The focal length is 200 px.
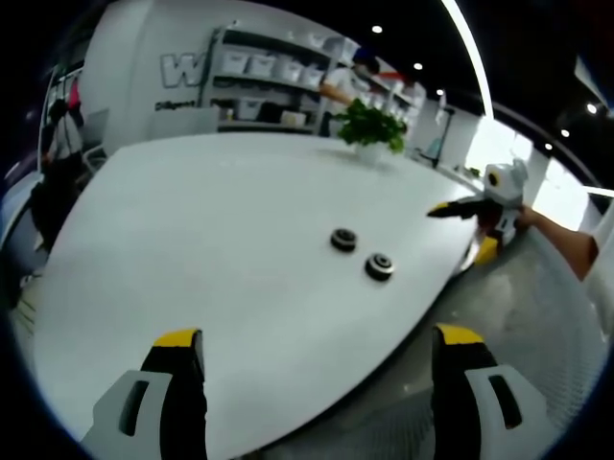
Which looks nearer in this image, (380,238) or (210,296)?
(210,296)

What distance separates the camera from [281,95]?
236.1 centimetres

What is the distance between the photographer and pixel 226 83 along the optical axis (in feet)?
6.034

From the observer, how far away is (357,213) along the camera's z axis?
1.430ft

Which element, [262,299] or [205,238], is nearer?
[262,299]

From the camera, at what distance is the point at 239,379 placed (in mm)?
135

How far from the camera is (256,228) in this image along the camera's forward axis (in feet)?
1.032

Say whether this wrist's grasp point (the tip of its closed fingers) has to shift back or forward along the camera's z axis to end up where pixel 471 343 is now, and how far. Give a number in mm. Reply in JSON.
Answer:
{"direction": "back", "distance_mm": 51}

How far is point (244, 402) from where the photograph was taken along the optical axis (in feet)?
0.389

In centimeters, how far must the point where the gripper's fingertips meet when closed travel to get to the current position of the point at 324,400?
8.6

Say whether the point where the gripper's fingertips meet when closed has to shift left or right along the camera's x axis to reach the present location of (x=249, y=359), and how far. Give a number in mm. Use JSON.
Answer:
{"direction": "left", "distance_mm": 61}

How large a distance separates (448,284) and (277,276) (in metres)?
0.309

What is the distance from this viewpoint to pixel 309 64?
2119 mm

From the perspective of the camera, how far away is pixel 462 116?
3.330m

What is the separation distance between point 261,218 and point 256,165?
301 mm

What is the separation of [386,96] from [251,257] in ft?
13.086

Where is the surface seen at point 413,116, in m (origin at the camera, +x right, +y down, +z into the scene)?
(2.267, -2.691, 3.627)

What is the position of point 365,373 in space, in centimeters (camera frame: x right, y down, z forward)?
(5.0, 13.4, 16.1)

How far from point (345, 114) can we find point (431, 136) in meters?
4.543

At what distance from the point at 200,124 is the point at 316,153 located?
74.2 cm

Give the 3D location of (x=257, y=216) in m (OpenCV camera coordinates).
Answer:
(-0.097, -0.034, 0.345)

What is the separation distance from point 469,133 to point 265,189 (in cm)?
535.4

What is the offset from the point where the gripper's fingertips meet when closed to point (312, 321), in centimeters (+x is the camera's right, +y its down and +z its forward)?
(-0.5, 3.2, 8.7)

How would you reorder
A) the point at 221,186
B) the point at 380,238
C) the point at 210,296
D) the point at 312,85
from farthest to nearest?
the point at 312,85, the point at 221,186, the point at 380,238, the point at 210,296

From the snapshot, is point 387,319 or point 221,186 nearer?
point 387,319

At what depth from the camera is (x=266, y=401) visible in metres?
0.124

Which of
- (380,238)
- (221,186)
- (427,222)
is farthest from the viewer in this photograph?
(427,222)
